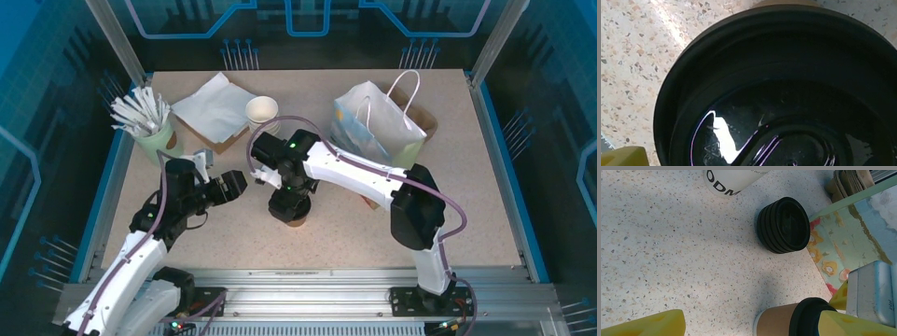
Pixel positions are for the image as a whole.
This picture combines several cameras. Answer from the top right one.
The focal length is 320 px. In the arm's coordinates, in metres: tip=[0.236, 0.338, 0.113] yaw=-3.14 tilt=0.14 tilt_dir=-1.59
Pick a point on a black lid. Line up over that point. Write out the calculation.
Black lid: pixel (790, 121)
Spot straight below the gripper: (780, 161)
Gap right in the picture ≈ 0.002 m
Gap up in the picture ≈ 0.015 m
Picture right, in the arm's axes = (cos(yaw), sin(yaw)) = (cos(-3.14), sin(-3.14)) = (-1.000, -0.002)
Picture up, in the arm's axes = (-sin(yaw), cos(yaw)) = (0.002, -1.000)
Move = gap right × picture right + gap up × picture up = 0.002 × (-1.000, -0.002) + 0.015 × (0.002, -1.000) = (-0.002, -0.015) m
New position = tip + move = (0.236, 0.338) + (-0.002, -0.015) = (0.234, 0.323) m
Length of the move = √((-0.002)² + (-0.015)²) = 0.015 m
Already lined up (within 0.02 m)? 0.015 < 0.02, so yes
